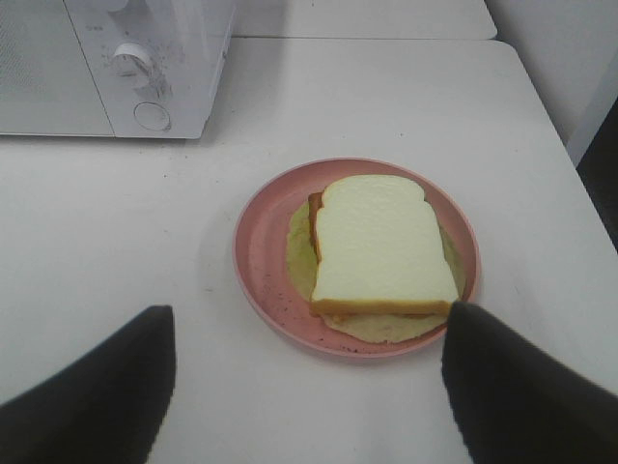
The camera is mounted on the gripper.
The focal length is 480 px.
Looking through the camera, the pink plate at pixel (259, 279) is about 16.4 inches away.
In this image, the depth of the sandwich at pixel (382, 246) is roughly 15.2 inches.
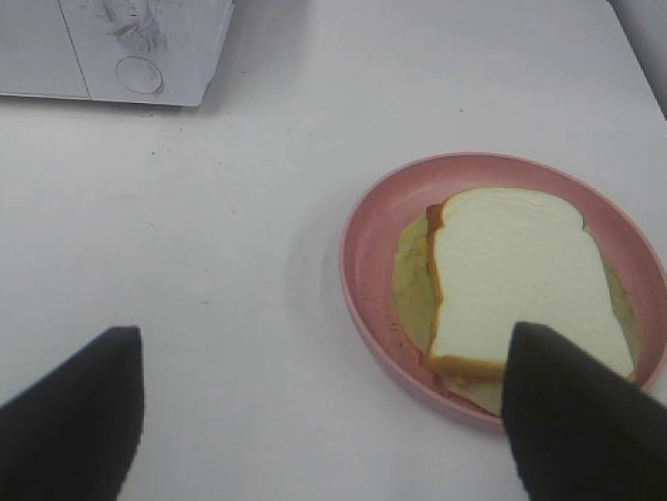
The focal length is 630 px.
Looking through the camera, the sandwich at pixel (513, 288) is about 14.7 inches away.
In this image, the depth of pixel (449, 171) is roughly 18.6 inches.
